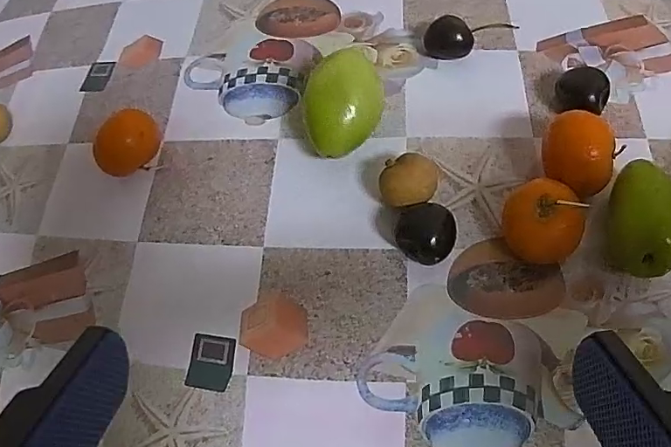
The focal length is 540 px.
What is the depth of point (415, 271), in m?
0.235
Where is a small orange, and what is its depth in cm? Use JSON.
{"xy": [129, 140], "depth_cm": 25.3}
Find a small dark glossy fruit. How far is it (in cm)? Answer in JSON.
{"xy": [425, 230], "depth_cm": 22.4}
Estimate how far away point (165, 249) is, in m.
0.251
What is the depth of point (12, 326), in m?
0.233
